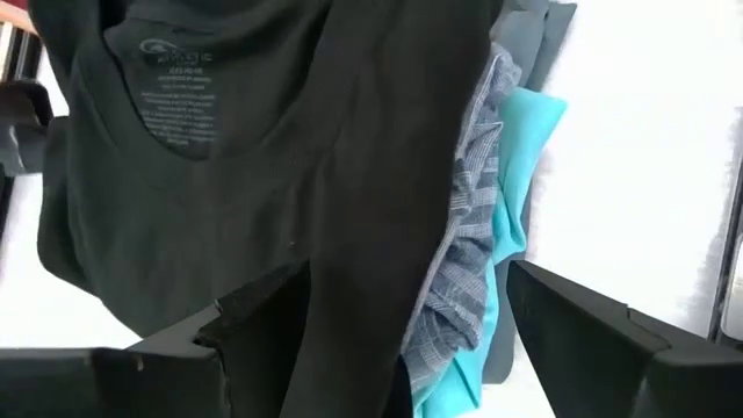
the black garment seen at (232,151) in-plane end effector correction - 66 millimetres to the left / 26 millimetres up
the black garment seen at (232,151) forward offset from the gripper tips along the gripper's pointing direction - 51 millimetres
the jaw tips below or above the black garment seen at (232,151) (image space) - below
